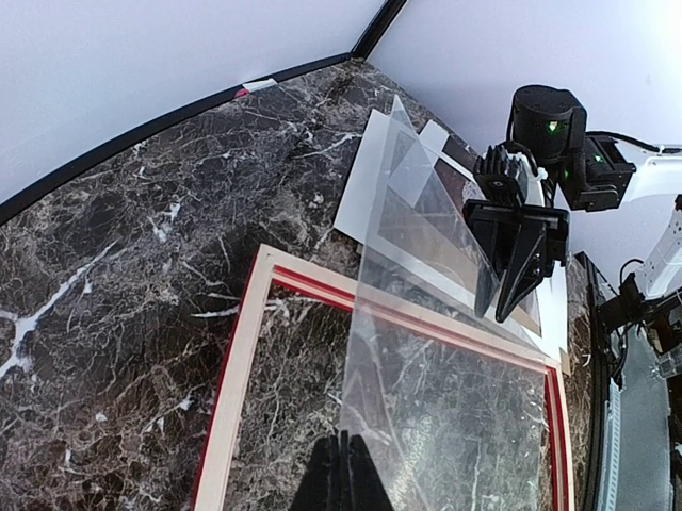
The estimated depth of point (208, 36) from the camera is 13.0 inches.
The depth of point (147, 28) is 9.8 inches.
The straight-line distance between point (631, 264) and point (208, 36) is 39.1 inches.
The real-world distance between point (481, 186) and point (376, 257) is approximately 6.8 inches.
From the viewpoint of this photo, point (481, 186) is 10.4 inches away.
